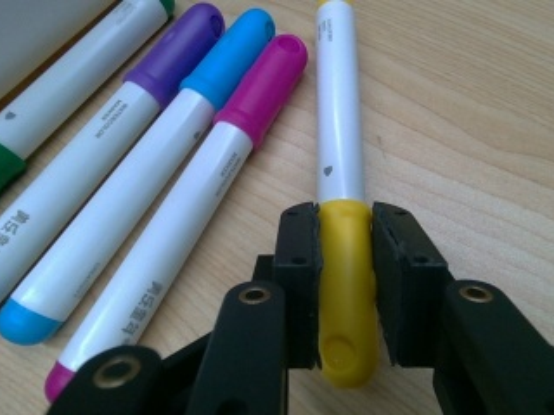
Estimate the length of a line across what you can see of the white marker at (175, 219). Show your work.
Real size ~ 1.4 cm
Endpoints: (160, 210), (200, 236)
Size in pixels = sqrt((200 - 160)**2 + (236 - 210)**2) = 48 px
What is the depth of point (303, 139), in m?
0.136
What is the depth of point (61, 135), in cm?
13.8
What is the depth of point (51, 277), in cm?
10.5
